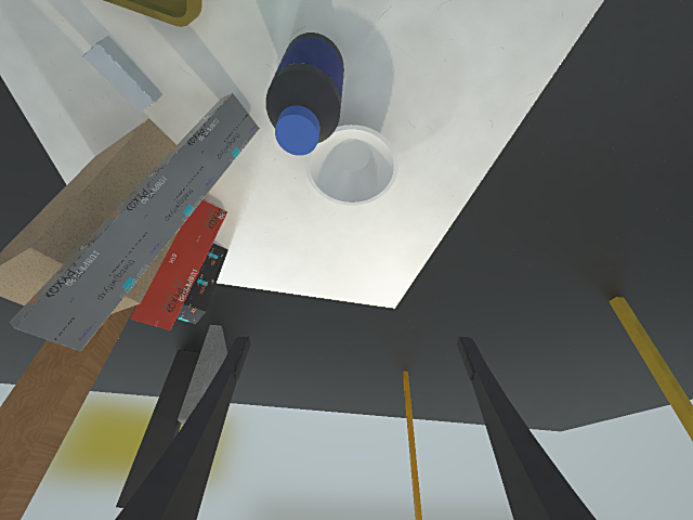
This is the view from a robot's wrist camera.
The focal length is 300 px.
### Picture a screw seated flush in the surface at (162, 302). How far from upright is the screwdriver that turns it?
About 56°.

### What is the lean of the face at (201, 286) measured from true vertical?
About 0°.

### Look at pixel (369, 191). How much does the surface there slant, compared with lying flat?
About 52°.

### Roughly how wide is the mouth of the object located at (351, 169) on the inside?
About 9.3 cm.

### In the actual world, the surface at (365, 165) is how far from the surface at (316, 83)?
About 15.6 cm.

